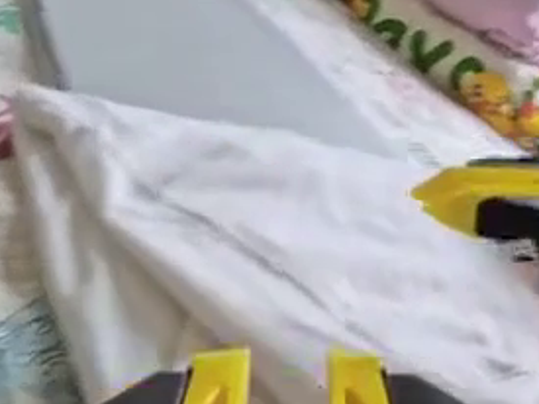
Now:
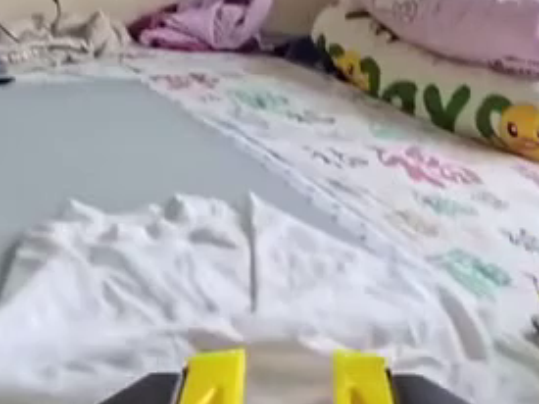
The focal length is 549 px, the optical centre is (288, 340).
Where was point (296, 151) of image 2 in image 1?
[303, 34]
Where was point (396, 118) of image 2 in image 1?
[382, 49]
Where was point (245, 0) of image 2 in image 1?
out of view
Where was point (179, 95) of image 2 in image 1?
out of view
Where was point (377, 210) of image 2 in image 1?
[363, 95]
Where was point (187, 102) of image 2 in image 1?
out of view
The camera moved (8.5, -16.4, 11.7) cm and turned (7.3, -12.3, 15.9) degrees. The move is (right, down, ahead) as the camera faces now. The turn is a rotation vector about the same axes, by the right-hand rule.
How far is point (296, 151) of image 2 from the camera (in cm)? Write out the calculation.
Same point in image 1: (303, 34)
Lens distortion: too large to triangulate
Estimated depth ≈ 95.5 cm
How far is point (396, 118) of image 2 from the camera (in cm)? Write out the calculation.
Same point in image 1: (382, 49)
Lens distortion: too large to triangulate
Estimated depth ≈ 135.7 cm
